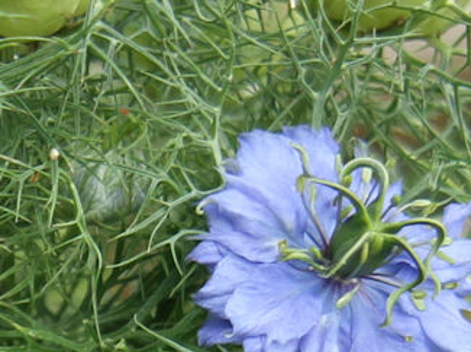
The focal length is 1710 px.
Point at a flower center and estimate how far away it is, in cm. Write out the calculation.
Position in the image: (364, 233)
Edges: (296, 147), (436, 291)
Span in pixels = √((436 - 296)² + (291 - 147)²) = 201 px
Actual span ≈ 2.6 cm
Distance = focal length · actual span / span in pixels = 1710 · 2.6 / 201 = 22.1 cm
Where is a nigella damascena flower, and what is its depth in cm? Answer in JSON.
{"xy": [335, 277], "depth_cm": 22.2}
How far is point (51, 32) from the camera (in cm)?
21.7
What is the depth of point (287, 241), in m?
0.221
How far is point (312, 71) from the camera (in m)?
0.242
